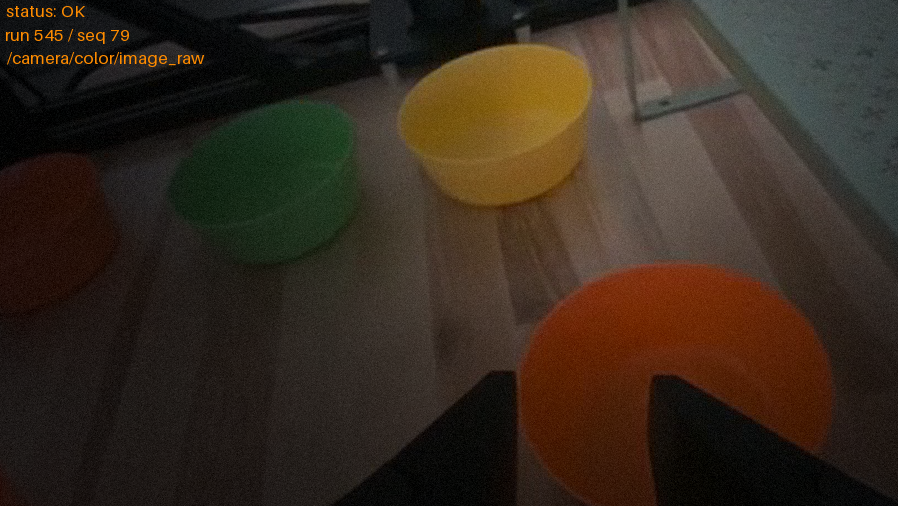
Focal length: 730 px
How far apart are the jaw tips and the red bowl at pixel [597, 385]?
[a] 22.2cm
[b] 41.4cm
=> a
